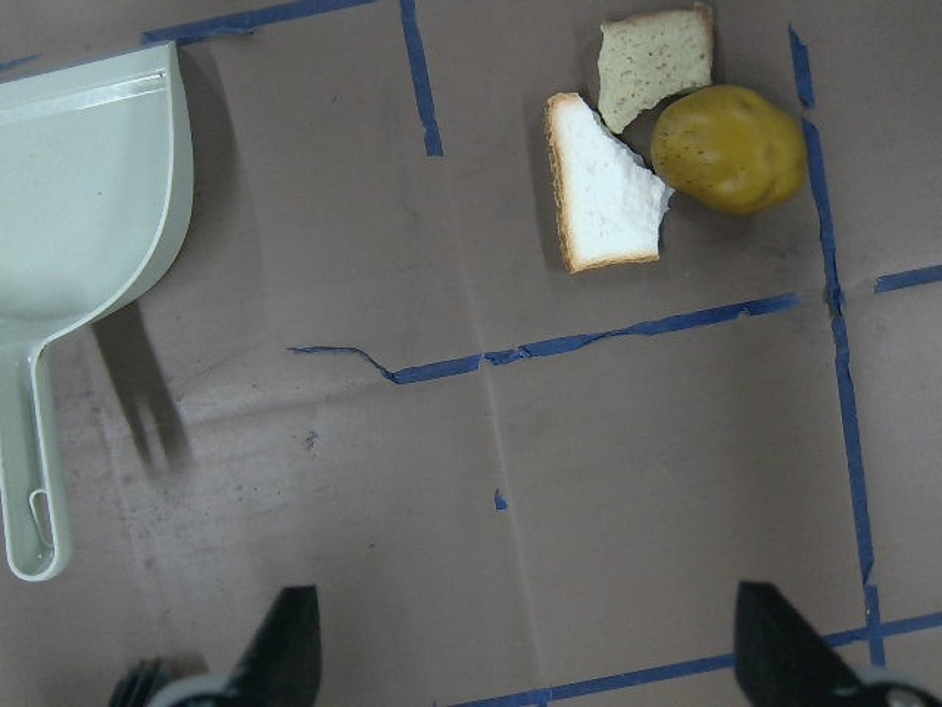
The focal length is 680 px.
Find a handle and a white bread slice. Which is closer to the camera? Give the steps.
Handle: pixel (37, 536), depth ≈ 37.8 cm
White bread slice: pixel (610, 199), depth ≈ 42.3 cm
Compare the depths: 37.8 < 42.3
Closer: handle
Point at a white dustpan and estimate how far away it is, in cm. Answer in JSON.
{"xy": [96, 148], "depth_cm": 43.1}
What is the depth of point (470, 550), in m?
0.464
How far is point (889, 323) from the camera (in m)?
0.448
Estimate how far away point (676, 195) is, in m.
0.438
